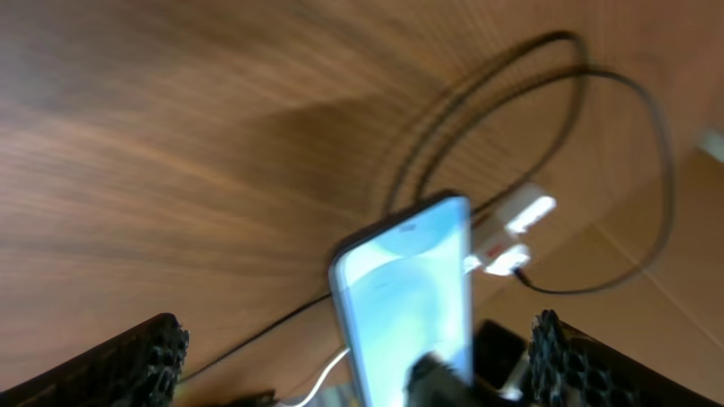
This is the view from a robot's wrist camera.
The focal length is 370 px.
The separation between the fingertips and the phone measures 7.0 centimeters.
